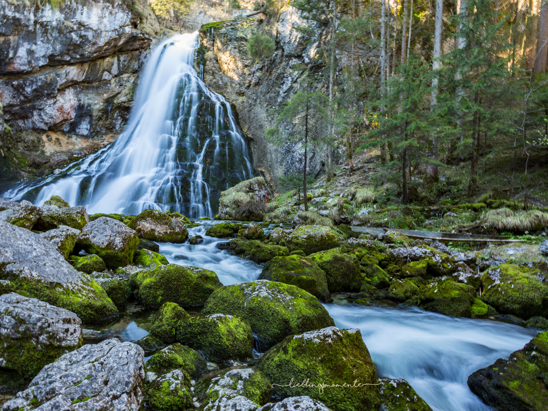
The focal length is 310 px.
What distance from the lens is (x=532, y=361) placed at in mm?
3153

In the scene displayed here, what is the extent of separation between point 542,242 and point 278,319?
6.23 metres

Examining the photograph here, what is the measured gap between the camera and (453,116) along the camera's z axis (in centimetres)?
1161

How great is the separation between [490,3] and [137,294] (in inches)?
605

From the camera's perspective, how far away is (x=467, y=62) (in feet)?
34.6

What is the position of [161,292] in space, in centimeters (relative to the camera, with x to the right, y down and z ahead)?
(-187, 144, 510)

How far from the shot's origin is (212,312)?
4.45 metres

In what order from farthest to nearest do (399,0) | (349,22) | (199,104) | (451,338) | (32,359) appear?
(199,104), (399,0), (349,22), (451,338), (32,359)

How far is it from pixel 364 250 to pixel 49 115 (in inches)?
1019

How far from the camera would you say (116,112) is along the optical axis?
25246 millimetres

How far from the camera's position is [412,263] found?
694cm

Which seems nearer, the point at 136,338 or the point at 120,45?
the point at 136,338

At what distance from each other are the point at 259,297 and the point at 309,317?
0.73m

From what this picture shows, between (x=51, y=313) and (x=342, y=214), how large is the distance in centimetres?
1019

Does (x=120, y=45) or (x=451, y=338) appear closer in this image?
(x=451, y=338)

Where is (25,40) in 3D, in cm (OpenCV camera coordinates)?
(-1710, -1134, 2109)

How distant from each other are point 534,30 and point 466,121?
11202mm

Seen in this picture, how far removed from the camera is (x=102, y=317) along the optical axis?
4.44m

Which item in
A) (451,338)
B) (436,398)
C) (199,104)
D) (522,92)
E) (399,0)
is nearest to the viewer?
(436,398)

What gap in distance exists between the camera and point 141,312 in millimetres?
4957

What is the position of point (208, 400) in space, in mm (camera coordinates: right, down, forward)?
(-553, 1653, 2607)

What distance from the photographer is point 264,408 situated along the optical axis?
7.69ft

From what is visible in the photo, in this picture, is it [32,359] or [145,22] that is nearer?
[32,359]
